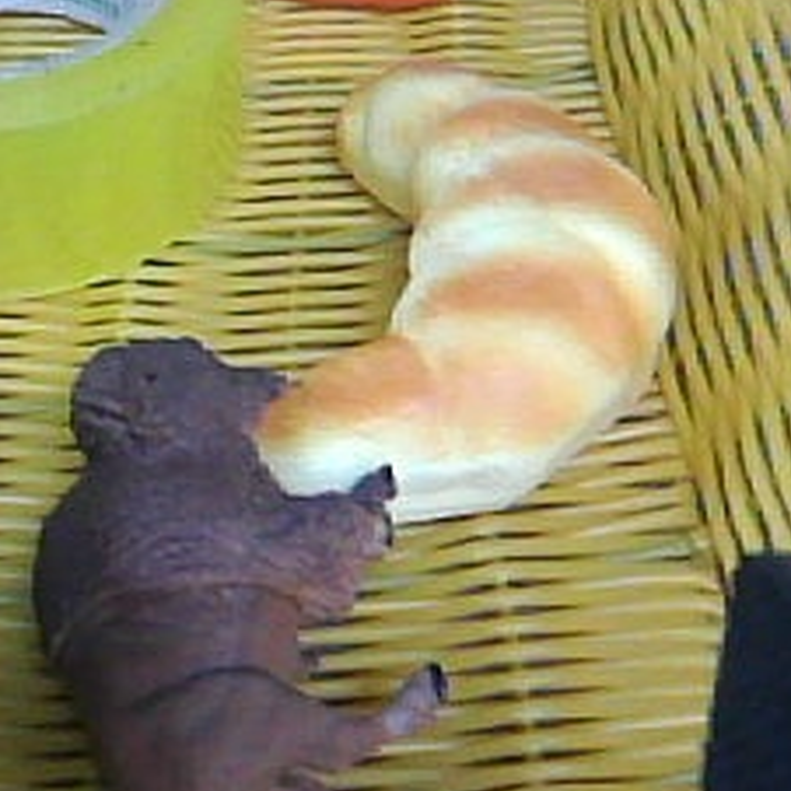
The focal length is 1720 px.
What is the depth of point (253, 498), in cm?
28.1
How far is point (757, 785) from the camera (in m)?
0.110
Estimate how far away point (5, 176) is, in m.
0.326
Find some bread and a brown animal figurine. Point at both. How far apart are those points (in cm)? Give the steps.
Bread: pixel (537, 306), depth ~ 29.9 cm
Brown animal figurine: pixel (180, 565), depth ~ 27.2 cm
Offset in the image plane ~ 7.4 cm
Depth offset = 29.9 - 27.2 = 2.7 cm
Distance = sqrt(offset in the image plane**2 + depth offset**2) = sqrt(7.4**2 + 2.7**2) = 7.9 cm
